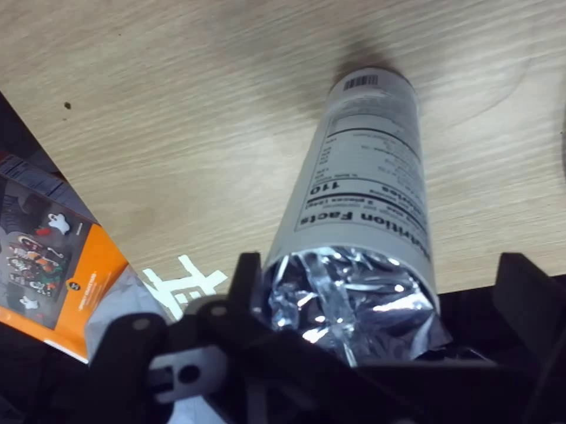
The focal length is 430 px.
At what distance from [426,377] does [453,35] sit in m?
0.244

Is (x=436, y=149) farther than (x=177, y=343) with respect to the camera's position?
Yes

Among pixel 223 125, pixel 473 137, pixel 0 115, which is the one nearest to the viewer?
pixel 473 137

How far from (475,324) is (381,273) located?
132.0 cm

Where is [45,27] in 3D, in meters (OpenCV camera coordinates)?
(-0.167, -0.130, 0.313)

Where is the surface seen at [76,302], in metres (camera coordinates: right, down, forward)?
(-0.317, 0.140, 0.682)

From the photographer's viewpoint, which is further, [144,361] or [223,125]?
[223,125]

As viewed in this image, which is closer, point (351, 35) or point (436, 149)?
point (351, 35)

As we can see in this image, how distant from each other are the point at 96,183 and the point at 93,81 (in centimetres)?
9.3

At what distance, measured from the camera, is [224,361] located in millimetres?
115

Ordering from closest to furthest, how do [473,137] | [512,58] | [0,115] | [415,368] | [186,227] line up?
1. [415,368]
2. [512,58]
3. [473,137]
4. [186,227]
5. [0,115]

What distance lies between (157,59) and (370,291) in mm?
244

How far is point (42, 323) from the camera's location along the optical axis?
728 millimetres

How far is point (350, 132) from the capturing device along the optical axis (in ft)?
0.721

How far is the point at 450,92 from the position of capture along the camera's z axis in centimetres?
28.9

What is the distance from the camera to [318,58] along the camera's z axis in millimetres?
292

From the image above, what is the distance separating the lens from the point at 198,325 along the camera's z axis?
0.370 feet

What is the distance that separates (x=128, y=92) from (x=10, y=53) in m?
0.089

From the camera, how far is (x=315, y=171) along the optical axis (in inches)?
7.86

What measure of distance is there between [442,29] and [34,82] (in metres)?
0.297

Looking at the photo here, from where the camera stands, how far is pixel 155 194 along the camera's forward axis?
381mm

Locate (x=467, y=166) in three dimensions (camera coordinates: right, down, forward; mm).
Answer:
(138, -34, 318)

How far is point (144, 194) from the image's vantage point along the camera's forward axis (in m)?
0.383
